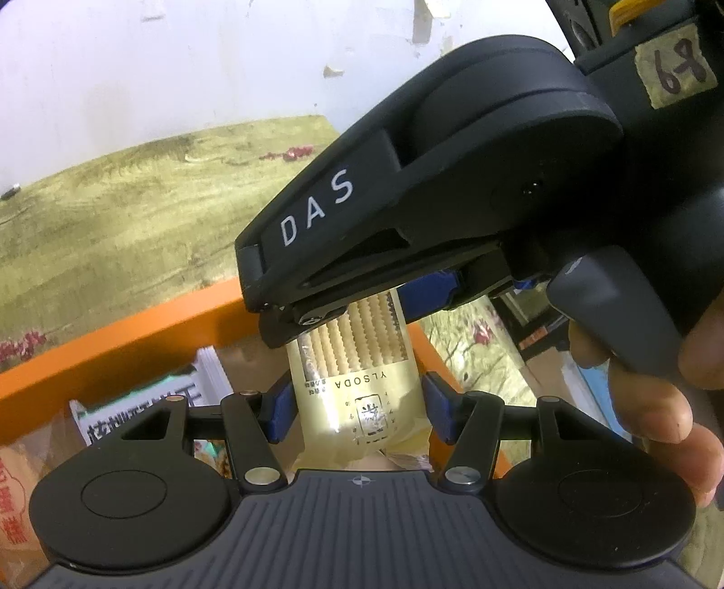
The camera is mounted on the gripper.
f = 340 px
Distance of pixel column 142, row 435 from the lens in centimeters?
7.1 cm.
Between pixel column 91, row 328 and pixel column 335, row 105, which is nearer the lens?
Pixel column 91, row 328.
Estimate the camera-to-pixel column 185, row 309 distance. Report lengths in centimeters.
17.2 cm.
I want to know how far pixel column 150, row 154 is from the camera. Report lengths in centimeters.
25.6 cm.
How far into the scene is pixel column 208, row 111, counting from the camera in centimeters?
26.2 cm.
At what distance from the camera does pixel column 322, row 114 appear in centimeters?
35.7 cm.
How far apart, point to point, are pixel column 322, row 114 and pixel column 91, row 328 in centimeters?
32.7 cm.
